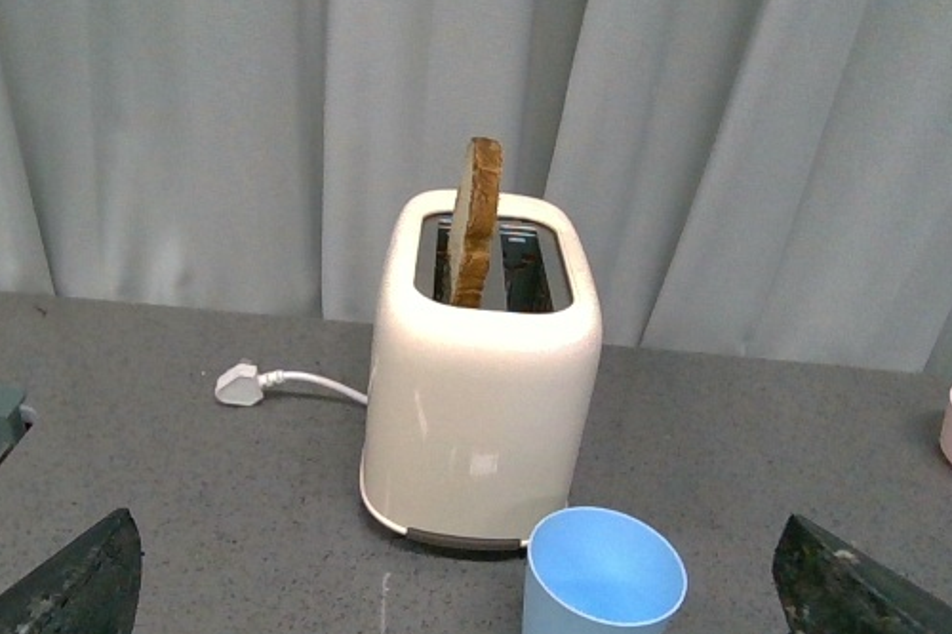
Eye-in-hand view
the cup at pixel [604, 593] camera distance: 42 centimeters
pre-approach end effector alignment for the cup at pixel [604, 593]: Right 11 centimeters, down 24 centimeters
